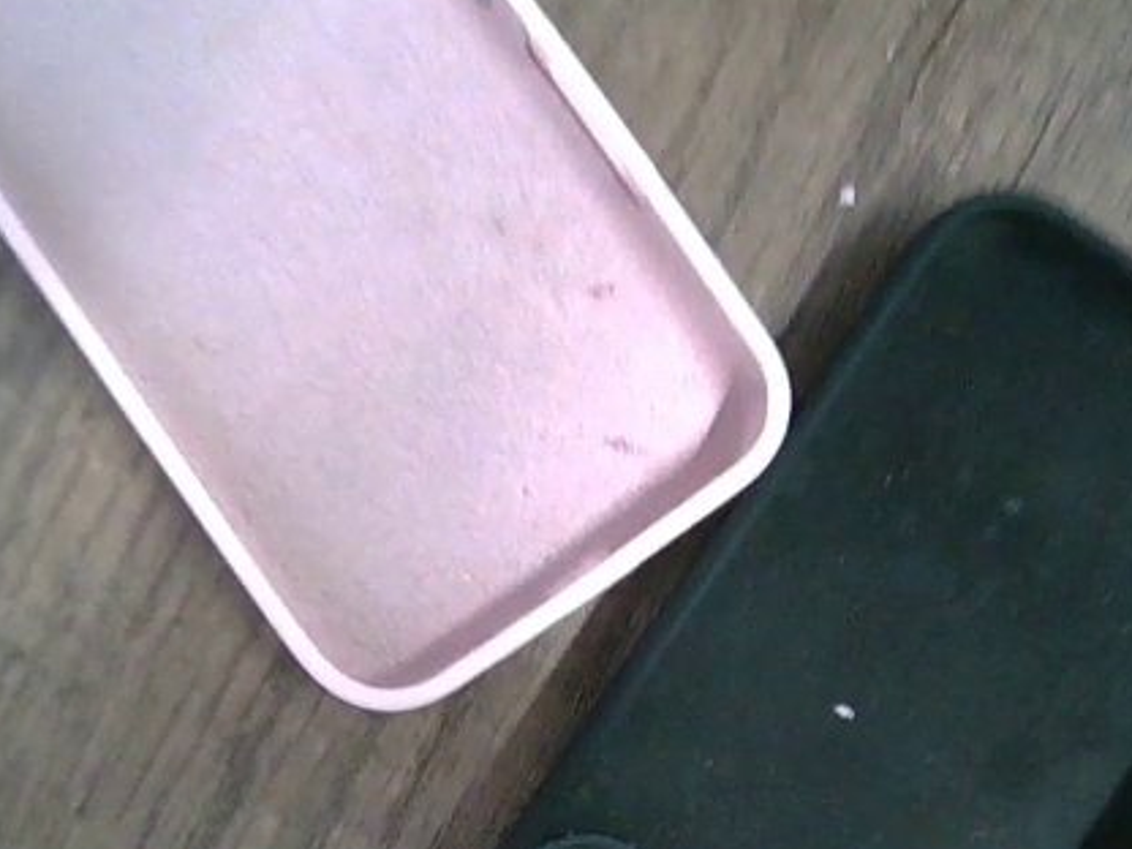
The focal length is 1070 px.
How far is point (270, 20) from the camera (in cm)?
15.0
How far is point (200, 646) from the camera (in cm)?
14.9
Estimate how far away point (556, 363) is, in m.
0.149
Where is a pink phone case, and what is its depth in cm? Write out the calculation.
Pixel: (349, 229)
Endpoints: (67, 323), (533, 2)
Span in the image = √((533 − 67)² + (323 − 2)²) = 566 px
Real span ≈ 7.7 cm
Distance from the camera = focal length × real span ÷ span in the image = 1070 × 7.7 ÷ 566 = 14.6 cm
